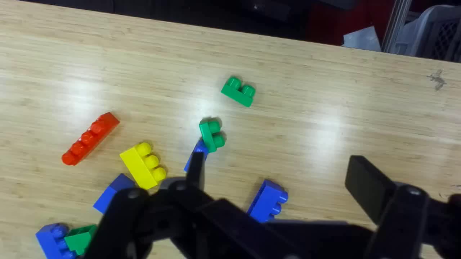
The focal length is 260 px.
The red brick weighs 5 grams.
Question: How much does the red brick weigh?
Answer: The red brick weighs 5 grams.

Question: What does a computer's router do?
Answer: Passes data between networks.

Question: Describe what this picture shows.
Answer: Red, yellow, blue and green toy bricks are scattered on a light wooden table, with a dark gripper at the bottom edge.

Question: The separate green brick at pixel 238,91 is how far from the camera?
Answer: 19.5 in or so.

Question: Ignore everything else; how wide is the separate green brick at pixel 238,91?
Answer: Maybe 2.4 in.

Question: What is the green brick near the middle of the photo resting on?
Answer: A blue brick.

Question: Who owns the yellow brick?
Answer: Can't tell from the photo.

